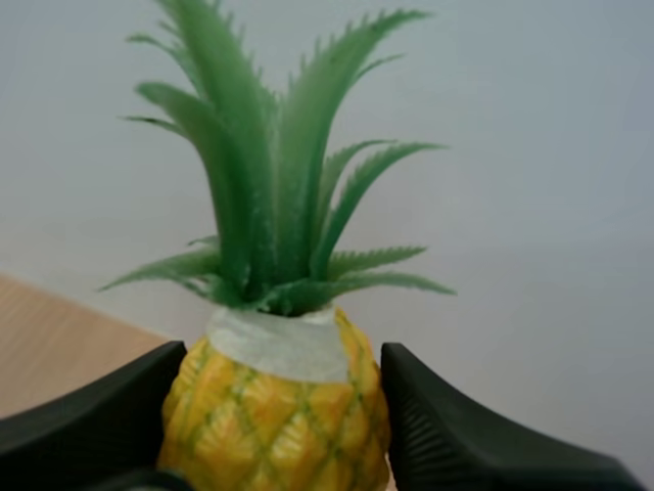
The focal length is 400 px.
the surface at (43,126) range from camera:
12.5 in
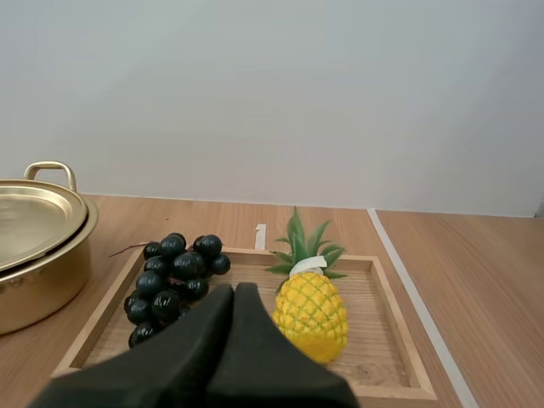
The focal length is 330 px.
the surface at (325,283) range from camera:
10.0 in
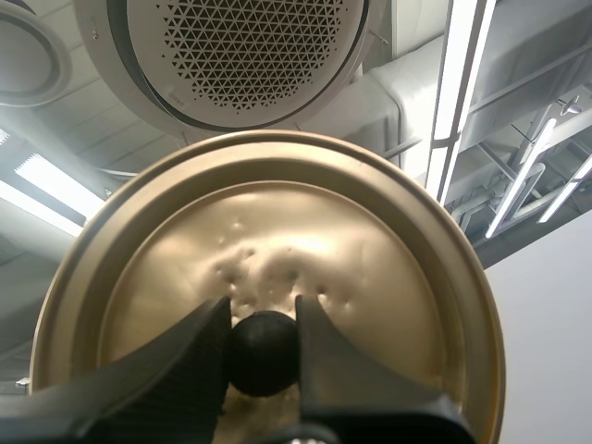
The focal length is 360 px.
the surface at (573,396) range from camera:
18.3 in
